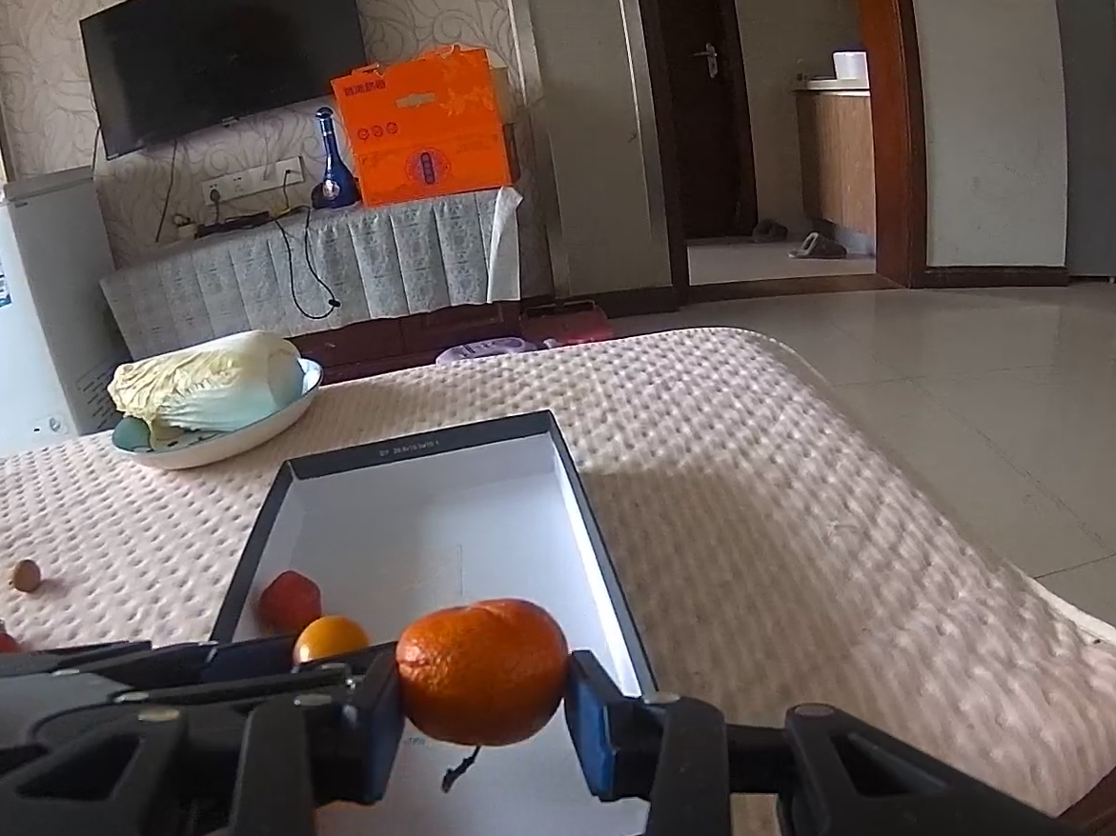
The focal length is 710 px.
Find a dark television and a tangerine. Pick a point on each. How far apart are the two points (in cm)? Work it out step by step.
Dark television: pixel (225, 35), depth ≈ 174.0 cm
Tangerine: pixel (480, 670), depth ≈ 12.7 cm
Offset across the image ≈ 165.2 cm
Depth offset = 174.0 − 12.7 = 161.3 cm
Total distance = √(offset across the image² + depth offset²) = √(165.2² + 161.3²) = 230.9 cm
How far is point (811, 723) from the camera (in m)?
0.083
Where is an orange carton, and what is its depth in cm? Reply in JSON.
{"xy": [425, 134], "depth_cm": 162.9}
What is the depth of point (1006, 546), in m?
1.003
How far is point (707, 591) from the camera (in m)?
0.326
